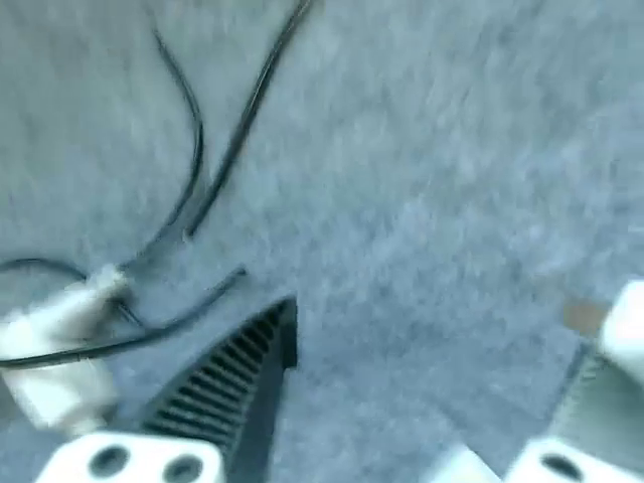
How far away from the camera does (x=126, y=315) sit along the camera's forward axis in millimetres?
202

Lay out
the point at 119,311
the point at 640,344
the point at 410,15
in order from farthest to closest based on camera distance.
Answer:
the point at 119,311, the point at 410,15, the point at 640,344

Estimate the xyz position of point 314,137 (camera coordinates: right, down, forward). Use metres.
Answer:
(-0.002, -0.044, 0.188)

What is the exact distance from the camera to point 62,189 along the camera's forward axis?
219 millimetres

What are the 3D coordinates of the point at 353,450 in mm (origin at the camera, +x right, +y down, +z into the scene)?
(12, 77, 170)

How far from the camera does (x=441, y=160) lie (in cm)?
17.3

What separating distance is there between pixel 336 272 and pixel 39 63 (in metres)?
0.19

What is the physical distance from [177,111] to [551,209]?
0.16 meters

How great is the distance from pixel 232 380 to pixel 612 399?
0.244 feet

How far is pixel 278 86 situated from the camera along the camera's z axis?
0.20 metres

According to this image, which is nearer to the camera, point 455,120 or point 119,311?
point 455,120

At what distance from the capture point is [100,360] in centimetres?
20.3

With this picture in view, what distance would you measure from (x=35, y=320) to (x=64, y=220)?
5.2cm

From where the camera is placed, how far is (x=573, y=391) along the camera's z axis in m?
0.09

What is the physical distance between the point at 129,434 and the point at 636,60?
191 millimetres

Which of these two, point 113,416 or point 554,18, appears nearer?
point 554,18

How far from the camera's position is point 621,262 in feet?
0.50

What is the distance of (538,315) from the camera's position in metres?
0.16

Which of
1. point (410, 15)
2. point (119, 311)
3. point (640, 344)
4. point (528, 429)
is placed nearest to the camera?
point (640, 344)

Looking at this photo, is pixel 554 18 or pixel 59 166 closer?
pixel 554 18

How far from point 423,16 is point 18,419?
25.2 centimetres

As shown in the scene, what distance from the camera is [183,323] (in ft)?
0.64

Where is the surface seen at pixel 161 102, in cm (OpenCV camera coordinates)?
(-7.3, -6.5, 21.0)
